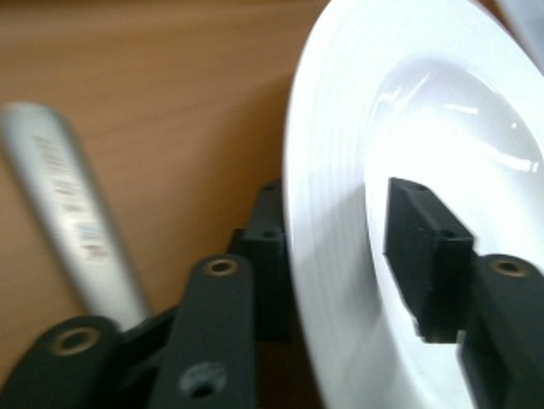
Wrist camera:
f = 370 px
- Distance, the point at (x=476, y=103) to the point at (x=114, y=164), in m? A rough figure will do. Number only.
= 0.17
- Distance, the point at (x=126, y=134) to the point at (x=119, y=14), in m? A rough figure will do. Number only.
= 0.04
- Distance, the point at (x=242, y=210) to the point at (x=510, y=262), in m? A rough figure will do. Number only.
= 0.07
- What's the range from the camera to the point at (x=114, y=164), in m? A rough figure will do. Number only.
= 0.10
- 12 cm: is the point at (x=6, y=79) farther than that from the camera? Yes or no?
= No
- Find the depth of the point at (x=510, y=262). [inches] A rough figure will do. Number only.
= 3
